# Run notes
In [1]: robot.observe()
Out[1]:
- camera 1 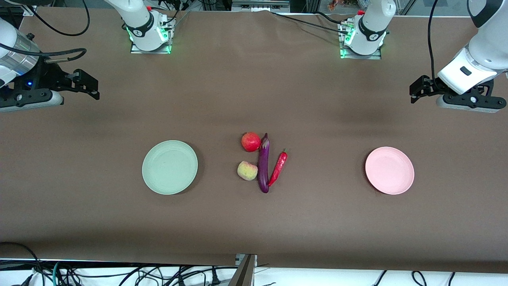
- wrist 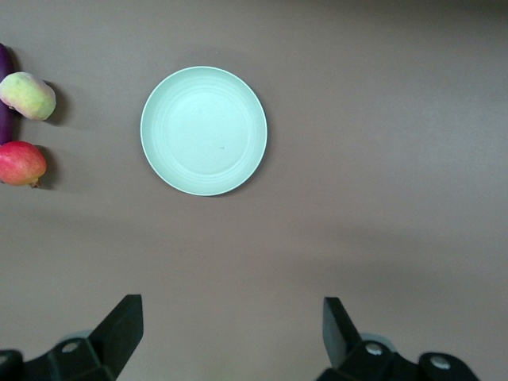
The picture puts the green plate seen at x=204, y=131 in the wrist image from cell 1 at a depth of 56 cm.
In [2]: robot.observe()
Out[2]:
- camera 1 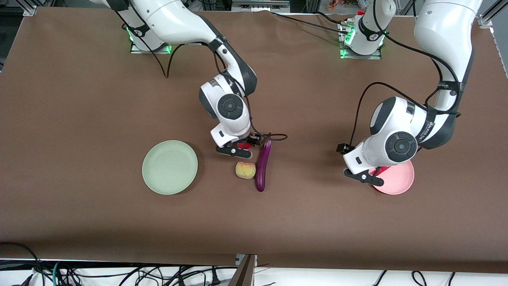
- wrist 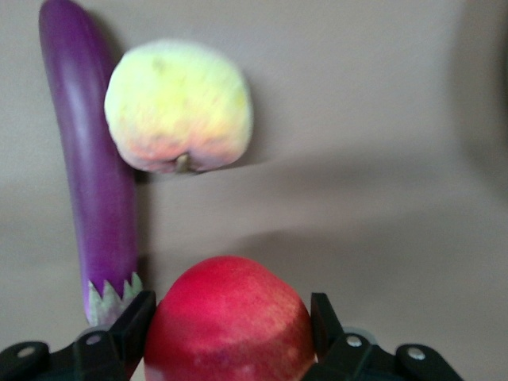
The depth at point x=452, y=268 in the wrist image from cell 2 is 23 cm.
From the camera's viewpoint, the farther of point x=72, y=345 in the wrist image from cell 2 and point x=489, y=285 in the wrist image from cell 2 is point x=489, y=285 in the wrist image from cell 2.
